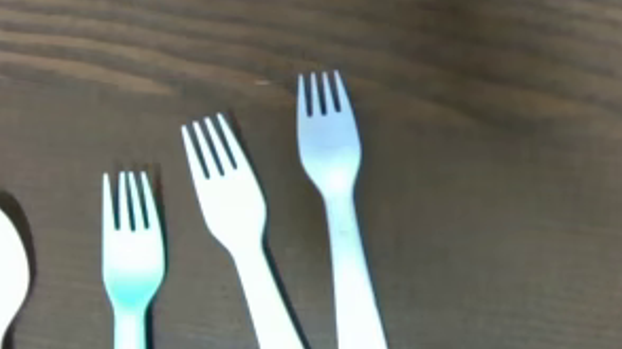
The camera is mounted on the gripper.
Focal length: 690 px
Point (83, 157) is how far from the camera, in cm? 31.3 cm
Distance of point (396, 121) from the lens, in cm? 30.5 cm
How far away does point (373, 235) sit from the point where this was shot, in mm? 293 mm
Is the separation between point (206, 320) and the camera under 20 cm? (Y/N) N
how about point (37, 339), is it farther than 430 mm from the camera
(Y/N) N
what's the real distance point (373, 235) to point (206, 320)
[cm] 7.9 cm
